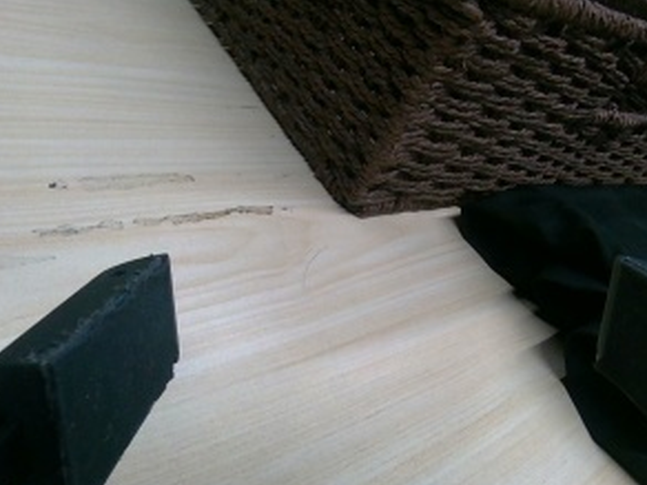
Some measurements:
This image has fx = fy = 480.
* **distance from camera to the spot at pixel (506,384):** 0.20 meters.
* **distance from camera to the spot at pixel (315,481):** 0.15 meters.
* **greater camera distance (the spot at pixel (479,415), the spot at pixel (131,477)):** The spot at pixel (479,415).
* **viewer distance to the spot at pixel (264,171):** 0.24 meters.
* **which nearer the spot at pixel (178,297) or the spot at pixel (111,142):** The spot at pixel (178,297).
* **the spot at pixel (506,384) to the spot at pixel (131,477) dist:** 0.15 meters.
